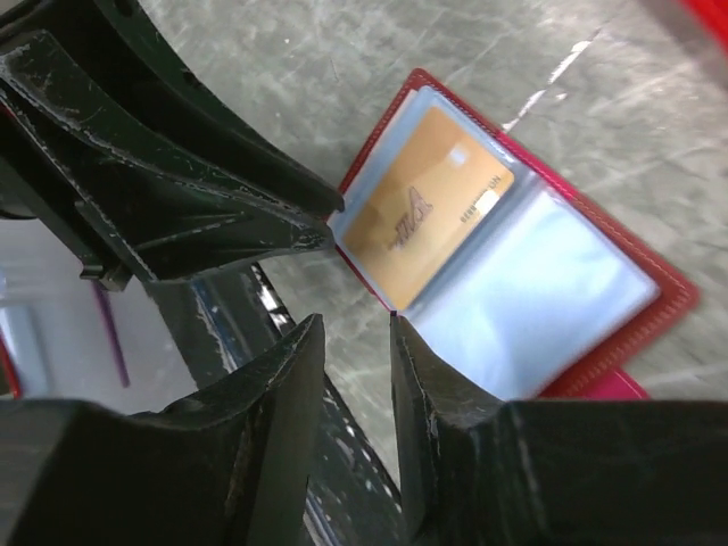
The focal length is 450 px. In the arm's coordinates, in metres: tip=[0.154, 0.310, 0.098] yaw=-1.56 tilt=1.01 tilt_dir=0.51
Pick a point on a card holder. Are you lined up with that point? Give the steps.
Card holder: pixel (514, 315)
Where the gripper would land, going straight down: (462, 304)
Gap right in the image: about 0.023 m
Gap up in the image: about -0.004 m
Image right, in the arm's axes = (cos(yaw), sin(yaw)) = (cos(-1.56), sin(-1.56)) = (0.011, -1.000)
Image up, in the arm's axes = (-sin(yaw), cos(yaw)) = (1.000, 0.011)
Move = gap right * image right + gap up * image up = 0.023 * (0.011, -1.000) + (-0.004) * (1.000, 0.011) = (-0.004, -0.023) m
New position = tip + move = (0.154, 0.310) + (-0.004, -0.023) = (0.150, 0.287) m
Distance to move = sqrt((-0.004)^2 + (-0.023)^2) = 0.023 m
Lined up (within 0.02 m)? 0.023 >= 0.02, so no
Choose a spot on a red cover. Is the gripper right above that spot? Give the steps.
Red cover: pixel (676, 300)
Where the gripper would land, going straight down: (462, 304)
Gap right in the image: about 0.083 m
Gap up in the image: about 0.006 m
Image right, in the arm's axes = (cos(yaw), sin(yaw)) = (cos(-1.56), sin(-1.56)) = (0.011, -1.000)
Image up, in the arm's axes = (-sin(yaw), cos(yaw)) = (1.000, 0.011)
Move = gap right * image right + gap up * image up = 0.083 * (0.011, -1.000) + 0.006 * (1.000, 0.011) = (0.007, -0.083) m
New position = tip + move = (0.154, 0.310) + (0.007, -0.083) = (0.161, 0.227) m
Distance to move = sqrt(0.007^2 + (-0.083)^2) = 0.083 m
Lined up (within 0.02 m)? 0.083 >= 0.02, so no
